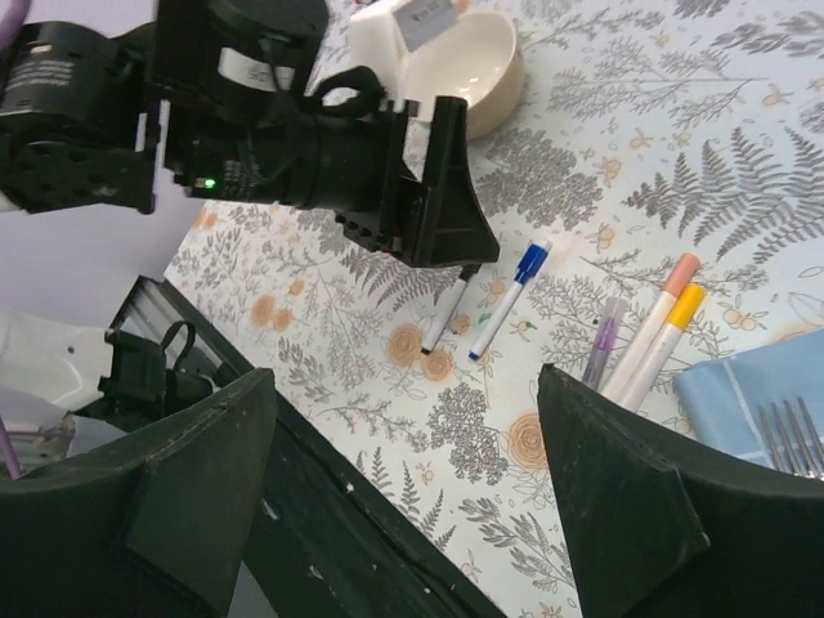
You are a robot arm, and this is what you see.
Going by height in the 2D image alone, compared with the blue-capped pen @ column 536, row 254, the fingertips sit lower.
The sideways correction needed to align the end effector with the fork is 8 inches right.
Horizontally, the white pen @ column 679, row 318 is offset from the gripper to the right.
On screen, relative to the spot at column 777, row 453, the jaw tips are higher.
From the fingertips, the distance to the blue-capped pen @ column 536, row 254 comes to 11 inches.
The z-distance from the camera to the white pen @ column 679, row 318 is 13 inches.
